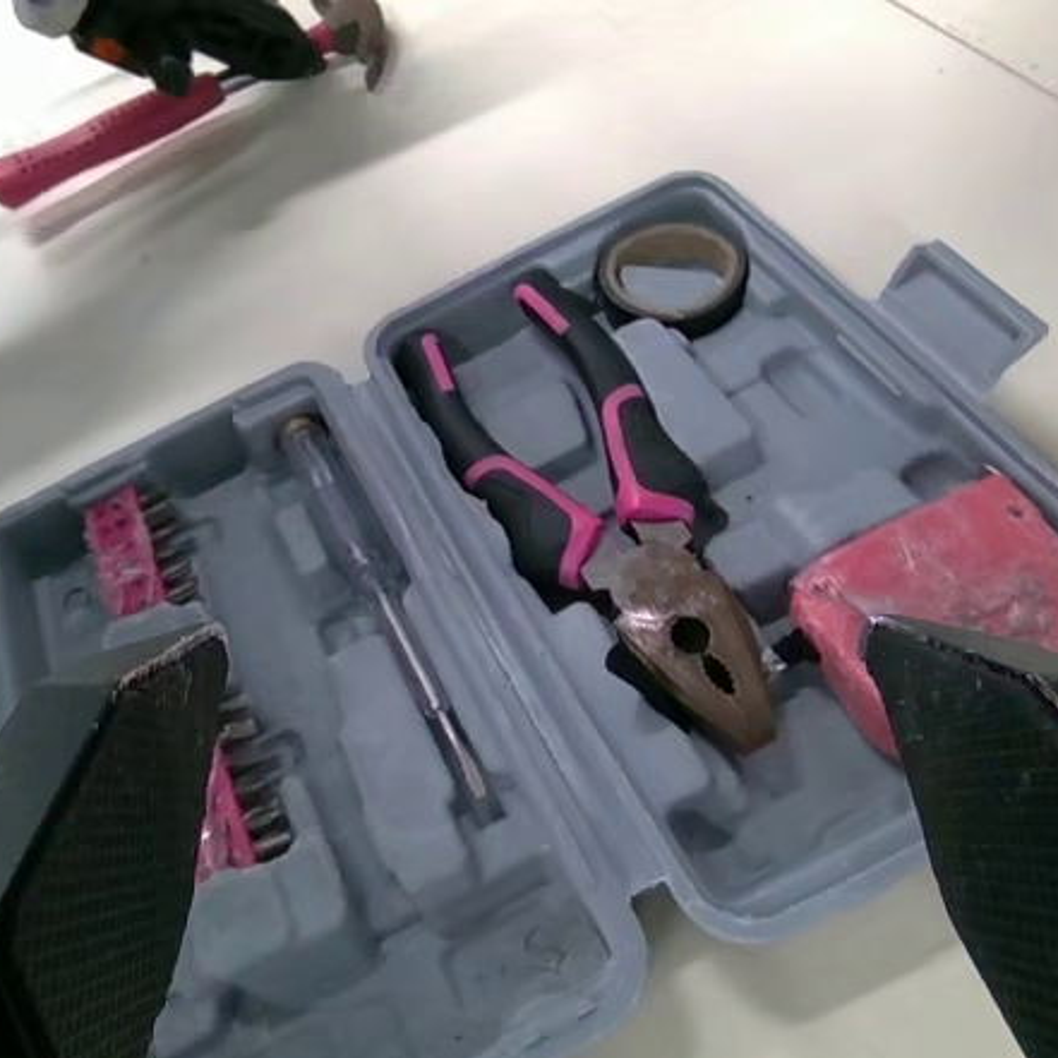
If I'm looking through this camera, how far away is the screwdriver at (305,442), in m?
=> 0.27 m.
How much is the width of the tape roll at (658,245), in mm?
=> 43 mm.
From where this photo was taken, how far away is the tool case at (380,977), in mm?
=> 193 mm.
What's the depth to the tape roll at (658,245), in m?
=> 0.28 m.
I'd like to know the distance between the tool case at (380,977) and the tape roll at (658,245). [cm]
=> 21 cm.
